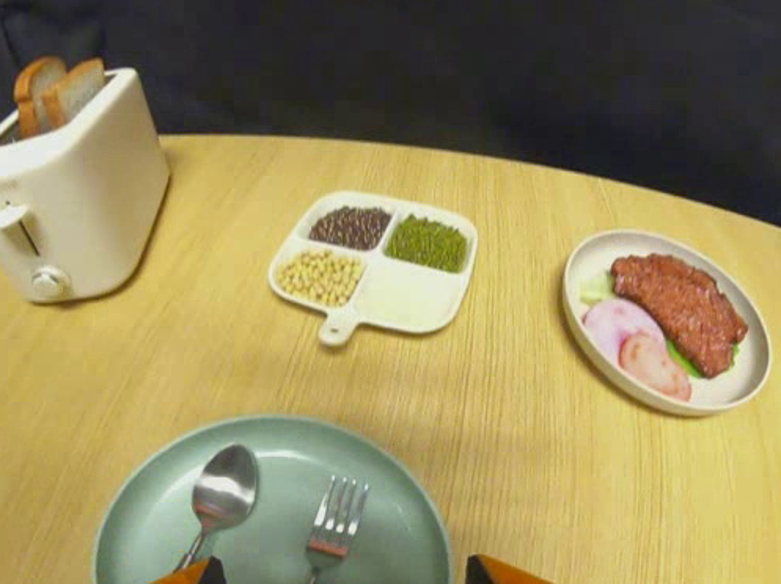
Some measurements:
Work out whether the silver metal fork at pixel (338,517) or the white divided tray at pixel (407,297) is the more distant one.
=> I'd go with the white divided tray.
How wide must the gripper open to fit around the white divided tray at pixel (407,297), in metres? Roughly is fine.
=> Probably around 0.17 m.
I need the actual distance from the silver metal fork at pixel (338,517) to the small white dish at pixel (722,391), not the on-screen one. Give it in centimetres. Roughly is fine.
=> That's roughly 32 cm.
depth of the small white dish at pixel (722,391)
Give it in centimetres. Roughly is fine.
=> 33 cm, roughly.
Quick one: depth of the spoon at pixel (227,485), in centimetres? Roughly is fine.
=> The camera is 29 cm from the spoon at pixel (227,485).
